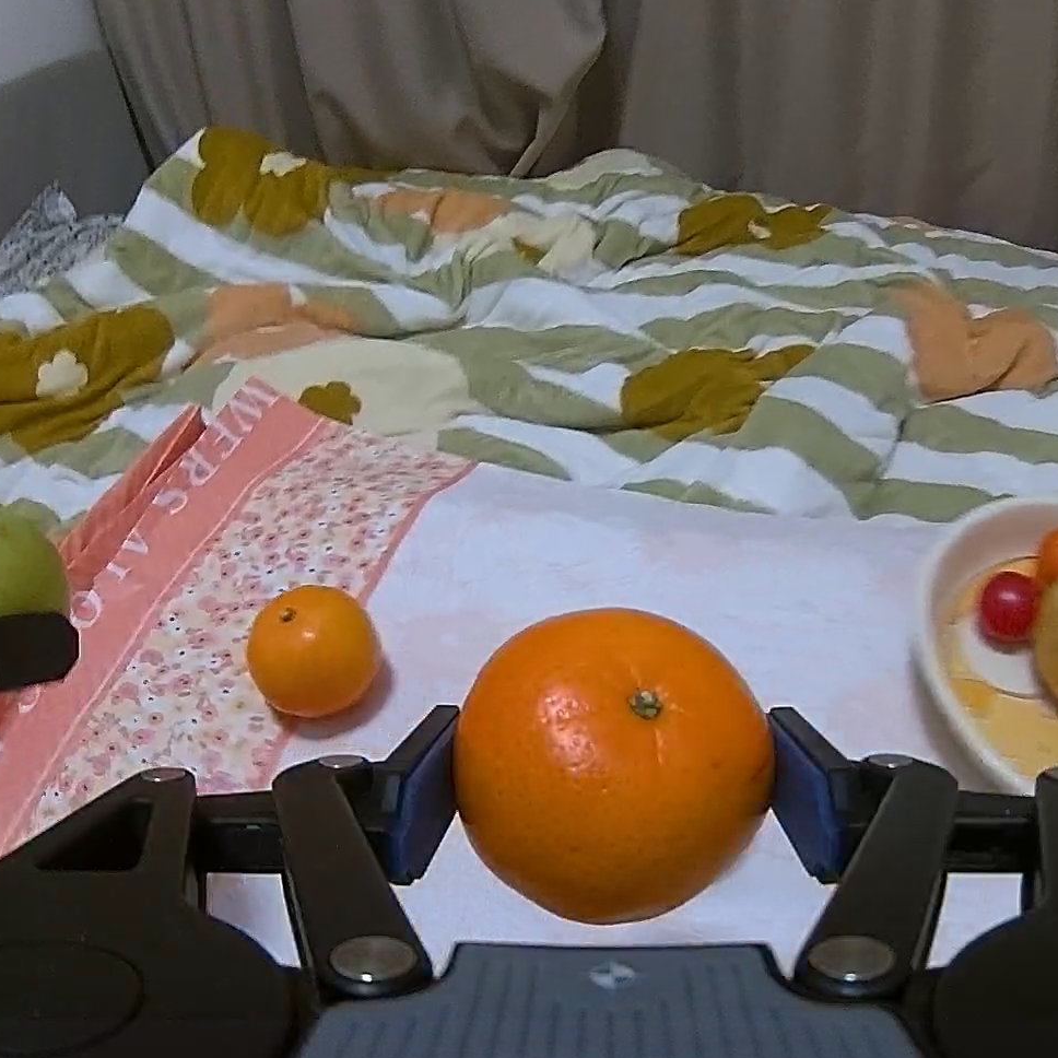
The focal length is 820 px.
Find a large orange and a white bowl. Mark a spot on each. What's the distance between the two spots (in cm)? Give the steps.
Large orange: at (612, 752), depth ~ 11.2 cm
White bowl: at (1008, 530), depth ~ 37.6 cm
Difference in the image plane ~ 20.2 cm
Depth difference = 37.6 - 11.2 = 26.4 cm
Total distance = sqrt(difference in the image plane**2 + depth difference**2) = sqrt(20.2**2 + 26.4**2) = 33.2 cm
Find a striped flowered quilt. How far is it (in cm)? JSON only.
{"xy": [619, 322], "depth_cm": 90.6}
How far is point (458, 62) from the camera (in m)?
1.237
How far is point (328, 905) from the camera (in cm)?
6.5
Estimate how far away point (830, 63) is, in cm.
118.0
